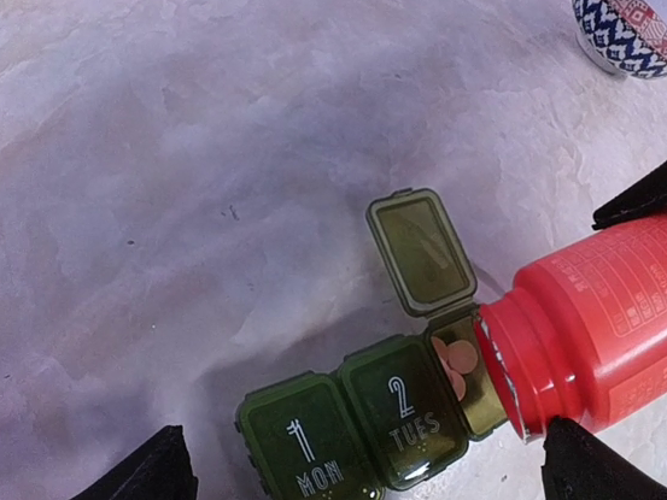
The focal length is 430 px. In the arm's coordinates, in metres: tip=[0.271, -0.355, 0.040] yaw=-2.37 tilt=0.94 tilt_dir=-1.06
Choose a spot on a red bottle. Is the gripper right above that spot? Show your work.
Red bottle: pixel (614, 318)
Spot straight below the gripper: (355, 449)
Gap right in the picture ≈ 0.046 m
Gap up in the picture ≈ 0.025 m
Picture right, in the arm's axes = (cos(yaw), sin(yaw)) = (cos(-2.37), sin(-2.37)) = (-0.717, -0.697)
Picture up, in the arm's axes = (-sin(yaw), cos(yaw)) = (0.697, -0.717)
Move = gap right × picture right + gap up × picture up = 0.046 × (-0.717, -0.697) + 0.025 × (0.697, -0.717) = (-0.016, -0.050) m
New position = tip + move = (0.271, -0.355) + (-0.016, -0.050) = (0.255, -0.405) m
Distance to move = √((-0.016)² + (-0.050)²) = 0.052 m
Lined up (within 0.02 m)? 0.052 ≥ 0.02, so no
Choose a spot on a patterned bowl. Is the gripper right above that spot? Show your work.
Patterned bowl: pixel (624, 37)
Spot straight below the gripper: (355, 449)
Gap right in the picture ≈ 0.191 m
Gap up in the picture ≈ 0.234 m
Picture right, in the arm's axes = (cos(yaw), sin(yaw)) = (cos(-2.37), sin(-2.37)) = (-0.717, -0.697)
Picture up, in the arm's axes = (-sin(yaw), cos(yaw)) = (0.697, -0.717)
Move = gap right × picture right + gap up × picture up = 0.191 × (-0.717, -0.697) + 0.234 × (0.697, -0.717) = (0.026, -0.301) m
New position = tip + move = (0.271, -0.355) + (0.026, -0.301) = (0.297, -0.656) m
Distance to move = √(0.026² + (-0.301)²) = 0.302 m
Lined up (within 0.02 m)? 0.302 ≥ 0.02, so no
